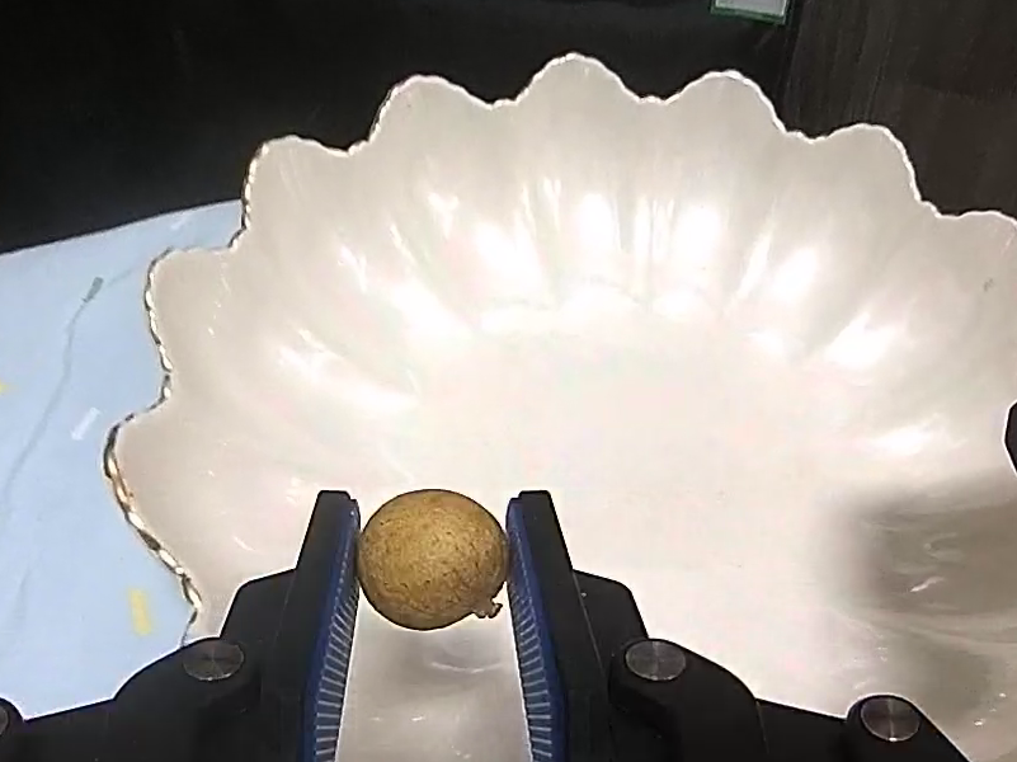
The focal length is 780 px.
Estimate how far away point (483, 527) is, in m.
0.11
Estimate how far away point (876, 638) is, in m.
0.18
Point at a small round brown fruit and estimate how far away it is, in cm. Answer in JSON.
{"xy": [429, 550], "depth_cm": 10.5}
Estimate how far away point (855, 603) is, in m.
0.19
